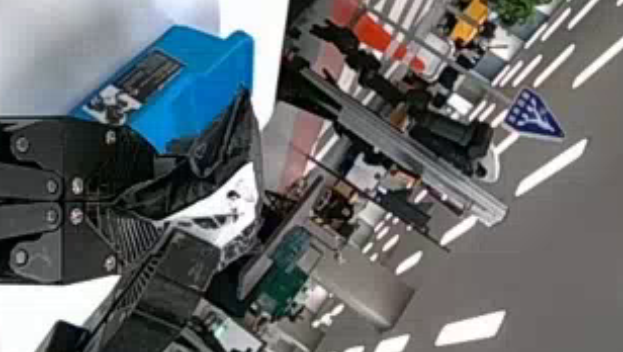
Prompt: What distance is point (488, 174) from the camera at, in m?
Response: 2.031

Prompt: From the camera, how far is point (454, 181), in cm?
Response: 194.3

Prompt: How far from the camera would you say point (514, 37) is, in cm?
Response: 1164.9

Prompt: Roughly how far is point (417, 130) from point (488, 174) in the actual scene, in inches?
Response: 16.2

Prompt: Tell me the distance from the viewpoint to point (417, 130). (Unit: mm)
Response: 1935

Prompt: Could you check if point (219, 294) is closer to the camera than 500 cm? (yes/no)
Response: Yes.

